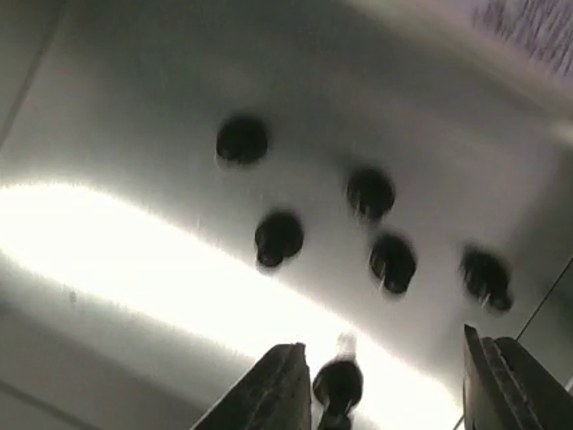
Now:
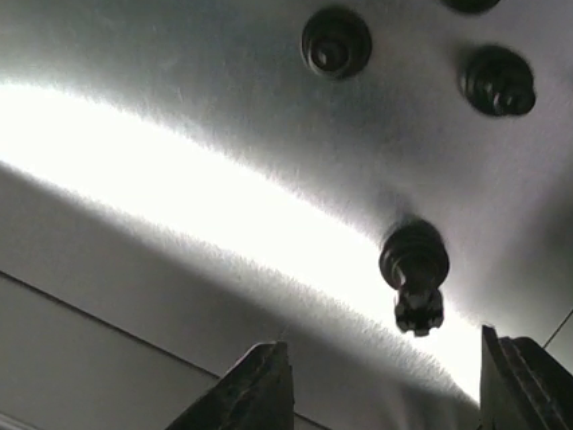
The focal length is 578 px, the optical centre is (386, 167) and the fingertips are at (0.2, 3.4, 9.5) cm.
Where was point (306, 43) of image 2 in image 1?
[255, 242]
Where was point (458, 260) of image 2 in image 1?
[370, 386]
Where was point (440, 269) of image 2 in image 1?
[354, 396]
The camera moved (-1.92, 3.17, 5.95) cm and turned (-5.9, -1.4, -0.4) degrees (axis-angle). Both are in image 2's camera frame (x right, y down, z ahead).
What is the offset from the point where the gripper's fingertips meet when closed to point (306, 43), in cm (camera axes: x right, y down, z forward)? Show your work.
Same point in image 1: (255, 242)
Lens distortion: small
Without the rotation = (255, 242) rotated by (5.9, 1.4, 0.4) degrees = (270, 181)
Disparity in y = 181 - 43 = 138 px
Pixels from centre = 181 - 167 = 14 px
Depth = (focal length · move down - pixels from centre · move ahead) / disparity = (578 · 3.17 - 14 · 5.95) / 138 = (1832.26 - 83.3) / 138 = 1748.96 / 138 = 12.7 cm
Right of the camera = (x - centre x) · depth / focal length = (306 - 386) · 12.7 / 578 = -1.8 cm
Down from the camera = (y - centre y) · depth / focal length = (43 - 167) · 12.7 / 578 = -2.7 cm
Offset = (right, down, depth) - fingertips = (-1.8, -2.7, 12.7) - (0.2, 3.4, 9.5) = (-2.0, -6.1, 3.2) cm
Between the fingers? no
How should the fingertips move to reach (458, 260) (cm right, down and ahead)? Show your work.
Same point in image 1: (370, 386)
Lens distortion: small
Without the rotation = (370, 386) rotated by (5.9, 1.4, 0.4) degrees = (383, 320)
Disparity in x = 383 - 458 = -75 px
Pixels from centre = 383 - 386 = -3 px
Depth = (focal length · move right - pixels from centre · move ahead) / disparity = (578 · (-1.92) - (-3) · 5.95) / (-75) = (-1109.76 - (-17.85)) / (-75) = -1091.91 / (-75) = 14.6 cm
Right of the camera = (x - centre x) · depth / focal length = (458 - 386) · 14.6 / 578 = 1.8 cm
Down from the camera = (y - centre y) · depth / focal length = (260 - 167) · 14.6 / 578 = 2.3 cm
Offset = (right, down, depth) - fingertips = (1.8, 2.3, 14.6) - (0.2, 3.4, 9.5) = (1.6, -1.1, 5.1) cm
Between the fingers? no
